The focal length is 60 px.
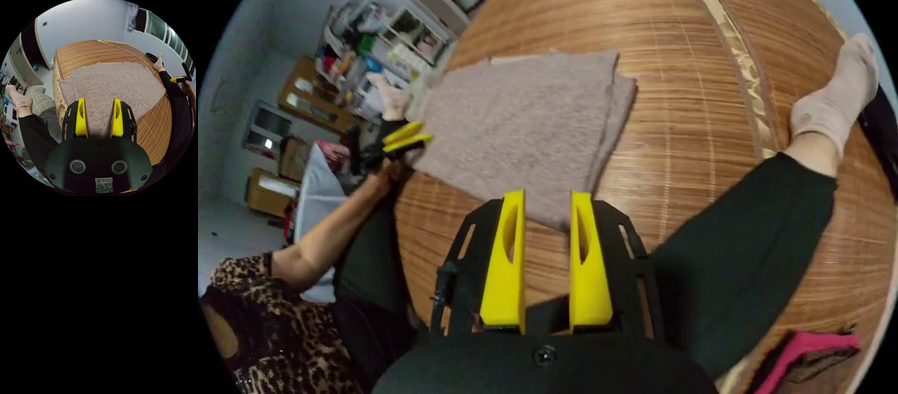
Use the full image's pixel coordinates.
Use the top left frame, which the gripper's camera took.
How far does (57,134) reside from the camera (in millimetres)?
416

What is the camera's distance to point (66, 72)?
270 mm

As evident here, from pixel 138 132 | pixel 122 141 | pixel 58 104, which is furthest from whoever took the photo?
pixel 58 104

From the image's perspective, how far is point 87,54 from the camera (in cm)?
40.4

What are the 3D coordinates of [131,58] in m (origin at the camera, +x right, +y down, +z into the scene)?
(0.322, -0.410, 0.431)

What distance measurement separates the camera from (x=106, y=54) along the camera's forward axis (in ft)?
1.35

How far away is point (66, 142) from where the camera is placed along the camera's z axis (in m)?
0.04

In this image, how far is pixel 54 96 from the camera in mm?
235

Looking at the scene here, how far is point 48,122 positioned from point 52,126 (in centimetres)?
7.0

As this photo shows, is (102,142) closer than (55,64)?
Yes

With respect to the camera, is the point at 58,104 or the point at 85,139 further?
the point at 58,104

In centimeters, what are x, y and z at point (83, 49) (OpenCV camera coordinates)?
(-17.3, -55.4, 48.3)

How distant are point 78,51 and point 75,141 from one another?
689mm

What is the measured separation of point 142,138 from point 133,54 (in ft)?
2.90

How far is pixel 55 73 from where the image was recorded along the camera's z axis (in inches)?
11.44

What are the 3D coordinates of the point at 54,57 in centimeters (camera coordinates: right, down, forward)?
(-59.1, -56.6, 50.2)

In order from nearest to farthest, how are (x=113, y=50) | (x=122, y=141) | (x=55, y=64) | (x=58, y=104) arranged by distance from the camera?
(x=122, y=141) → (x=58, y=104) → (x=55, y=64) → (x=113, y=50)

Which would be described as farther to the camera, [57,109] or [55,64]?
[55,64]

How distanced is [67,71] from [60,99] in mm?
170

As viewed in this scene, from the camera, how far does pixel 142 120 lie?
17.3cm

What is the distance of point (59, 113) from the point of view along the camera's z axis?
0.20 meters

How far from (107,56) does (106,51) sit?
0.575ft

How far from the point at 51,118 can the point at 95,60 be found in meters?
0.52
